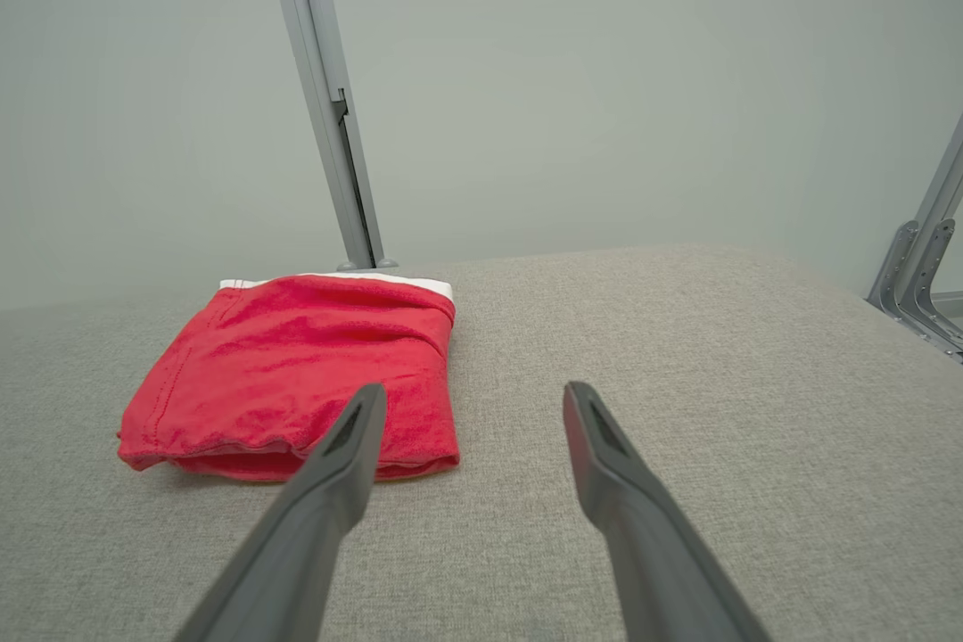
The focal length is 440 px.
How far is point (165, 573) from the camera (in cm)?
18.1
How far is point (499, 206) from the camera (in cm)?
74.8
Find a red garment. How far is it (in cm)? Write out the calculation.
Pixel: (309, 335)
Endpoints: (146, 378), (446, 376)
Size in the image = √((446 − 146)² + (378 − 376)²) = 300 px
Physical size ≈ 15.8 cm
Depth = focal length × physical size / size in the image = 440 × 15.8 / 300 = 23.2 cm
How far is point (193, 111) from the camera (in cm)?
64.7
